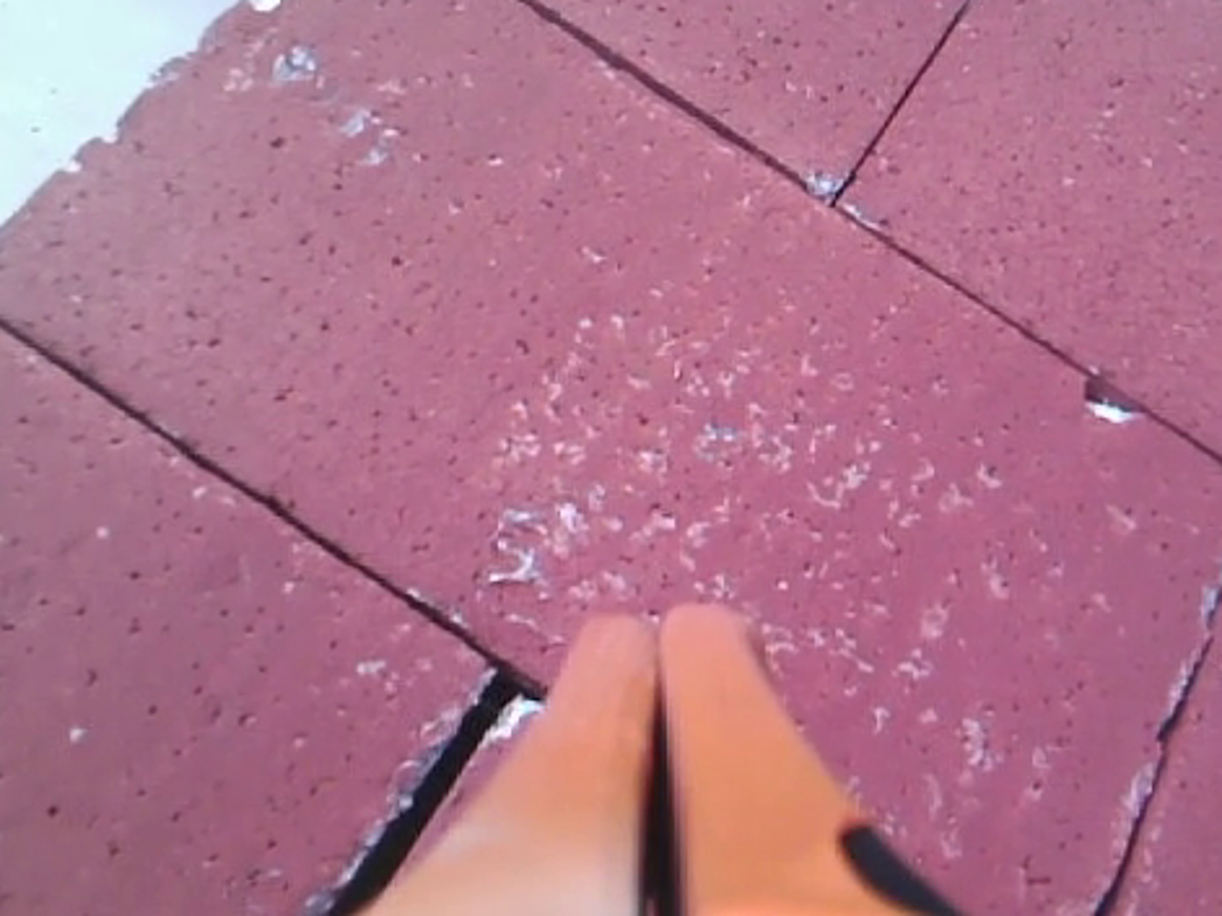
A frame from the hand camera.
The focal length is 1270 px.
Q: Give the true size of the second-row brick along its longest axis.
A. 0.525 metres B. 0.232 metres C. 0.349 metres
A: B
Q: Need depth of the second-row brick from the camera.
A. 0.254 metres B. 0.892 metres C. 0.386 metres D. 0.587 metres
A: A
